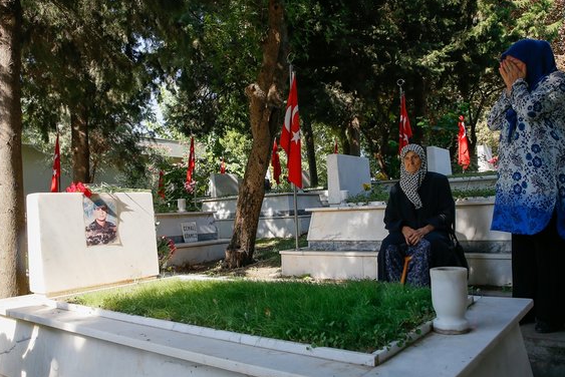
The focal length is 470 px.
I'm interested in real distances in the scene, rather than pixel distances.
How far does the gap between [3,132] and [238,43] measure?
7988mm

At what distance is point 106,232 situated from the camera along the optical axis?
168 inches

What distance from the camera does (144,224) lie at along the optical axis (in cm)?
456

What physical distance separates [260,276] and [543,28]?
15003 mm

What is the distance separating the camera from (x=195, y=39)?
37.6 feet

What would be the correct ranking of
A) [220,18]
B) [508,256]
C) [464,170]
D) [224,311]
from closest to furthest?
[224,311]
[508,256]
[220,18]
[464,170]

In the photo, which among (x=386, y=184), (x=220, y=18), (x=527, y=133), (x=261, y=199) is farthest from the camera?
(x=386, y=184)

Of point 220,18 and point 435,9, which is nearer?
point 220,18

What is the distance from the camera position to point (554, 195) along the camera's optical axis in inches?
123

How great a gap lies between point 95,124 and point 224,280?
9.09 meters

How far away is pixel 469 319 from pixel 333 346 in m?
0.82

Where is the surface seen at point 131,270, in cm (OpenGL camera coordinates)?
(-140, -76, -438)

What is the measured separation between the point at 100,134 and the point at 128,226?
389 inches

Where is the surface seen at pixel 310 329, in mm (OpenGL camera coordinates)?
(134, -677, -2261)

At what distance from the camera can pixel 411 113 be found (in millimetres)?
17585

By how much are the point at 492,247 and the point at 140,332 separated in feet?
13.2

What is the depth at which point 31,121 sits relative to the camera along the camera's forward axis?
1014 centimetres

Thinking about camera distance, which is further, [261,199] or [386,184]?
[386,184]

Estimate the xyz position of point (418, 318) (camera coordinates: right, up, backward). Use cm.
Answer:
(70, -66, -242)

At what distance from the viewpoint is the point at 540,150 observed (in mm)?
3198

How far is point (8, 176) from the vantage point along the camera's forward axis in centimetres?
497

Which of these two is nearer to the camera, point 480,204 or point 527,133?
point 527,133

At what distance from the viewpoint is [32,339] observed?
3.15 metres
